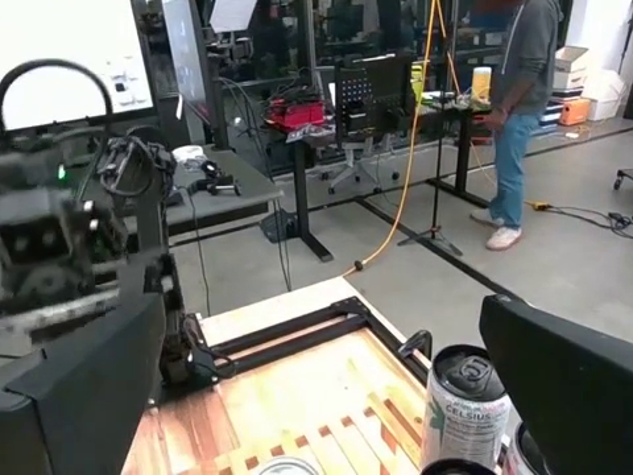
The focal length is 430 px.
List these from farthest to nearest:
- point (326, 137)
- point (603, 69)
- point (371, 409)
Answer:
1. point (603, 69)
2. point (326, 137)
3. point (371, 409)

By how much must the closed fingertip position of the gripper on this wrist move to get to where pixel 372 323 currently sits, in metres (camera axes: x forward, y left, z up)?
(0.730, -0.104, -0.150)

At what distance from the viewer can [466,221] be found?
3128mm

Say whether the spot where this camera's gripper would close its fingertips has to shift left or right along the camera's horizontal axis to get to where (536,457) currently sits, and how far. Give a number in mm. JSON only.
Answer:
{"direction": "right", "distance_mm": 124}

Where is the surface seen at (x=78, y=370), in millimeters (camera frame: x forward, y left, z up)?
(66, 38, -21)

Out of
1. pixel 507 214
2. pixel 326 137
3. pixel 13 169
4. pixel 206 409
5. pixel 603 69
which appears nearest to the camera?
pixel 13 169

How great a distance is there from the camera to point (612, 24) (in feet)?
15.274

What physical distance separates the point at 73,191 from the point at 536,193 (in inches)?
144.49

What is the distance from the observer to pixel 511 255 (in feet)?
8.743

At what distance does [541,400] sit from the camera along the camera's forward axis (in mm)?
89

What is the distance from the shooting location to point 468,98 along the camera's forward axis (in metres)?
2.881

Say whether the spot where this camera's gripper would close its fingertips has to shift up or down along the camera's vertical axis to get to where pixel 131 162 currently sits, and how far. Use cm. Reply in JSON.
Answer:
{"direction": "up", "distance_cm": 11.3}

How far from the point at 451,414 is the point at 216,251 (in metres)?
2.714

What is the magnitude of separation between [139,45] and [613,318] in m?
3.197

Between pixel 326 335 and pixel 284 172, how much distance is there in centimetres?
311.8

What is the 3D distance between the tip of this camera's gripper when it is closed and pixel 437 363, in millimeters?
243

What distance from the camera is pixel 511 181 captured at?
261.2cm

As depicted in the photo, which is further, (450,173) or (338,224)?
(450,173)

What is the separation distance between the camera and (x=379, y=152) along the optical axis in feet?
12.222

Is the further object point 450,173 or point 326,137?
point 450,173

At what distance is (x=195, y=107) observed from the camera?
3.799ft

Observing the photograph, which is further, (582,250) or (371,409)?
(582,250)

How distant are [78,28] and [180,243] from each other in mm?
1525

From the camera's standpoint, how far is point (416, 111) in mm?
2527

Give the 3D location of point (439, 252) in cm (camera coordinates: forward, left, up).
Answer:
(273.3, -77.1, -9.5)

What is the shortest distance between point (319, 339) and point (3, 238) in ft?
1.990

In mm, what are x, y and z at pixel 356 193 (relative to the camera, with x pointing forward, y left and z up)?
(3609, -332, 371)
